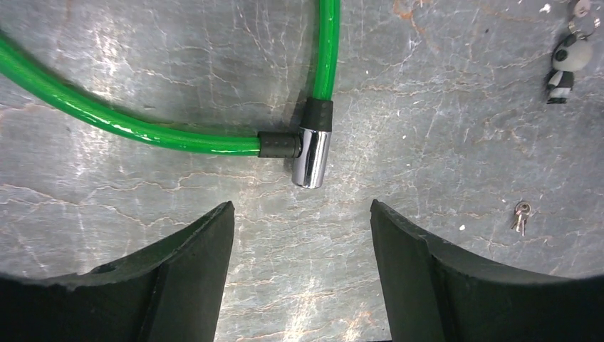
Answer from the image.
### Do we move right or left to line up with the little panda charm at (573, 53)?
Right, no doubt.

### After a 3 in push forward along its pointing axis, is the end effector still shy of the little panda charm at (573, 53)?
yes

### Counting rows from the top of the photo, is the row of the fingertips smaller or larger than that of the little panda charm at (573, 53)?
The row number is larger for the fingertips.

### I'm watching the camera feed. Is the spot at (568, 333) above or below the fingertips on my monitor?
In the frame, the spot at (568, 333) is below the fingertips.

